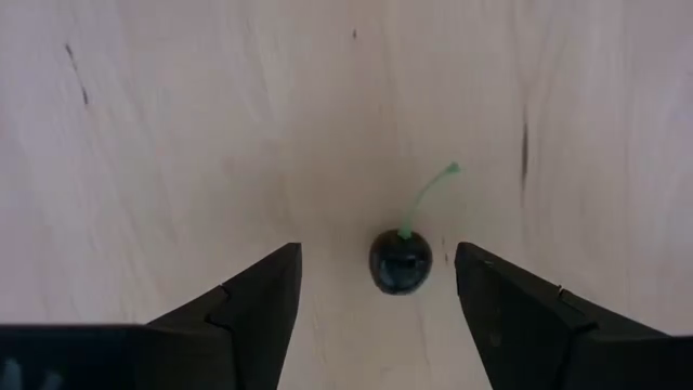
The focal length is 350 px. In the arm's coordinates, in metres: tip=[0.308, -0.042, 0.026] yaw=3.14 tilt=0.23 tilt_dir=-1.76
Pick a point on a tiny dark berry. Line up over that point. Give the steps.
Tiny dark berry: pixel (400, 261)
Where the gripper would land: (374, 241)
Error right in the image ≈ 0.009 m
Error up in the image ≈ -0.006 m
Image right, in the arm's axes = (cos(yaw), sin(yaw)) = (cos(3.14), sin(3.14)) = (-1.000, 0.002)
Image up, in the arm's axes = (-sin(yaw), cos(yaw)) = (-0.002, -1.000)
Move = error right · image right + error up · image up = 0.009 · (-1.000, 0.002) + (-0.006) · (-0.002, -1.000) = (-0.009, 0.006) m
New position = tip + move = (0.308, -0.042) + (-0.009, 0.006) = (0.299, -0.036) m
Length of the move = √((-0.009)² + 0.006²) = 0.011 m
Lined up before moving (within 0.02 m)? 0.011 < 0.02, so yes
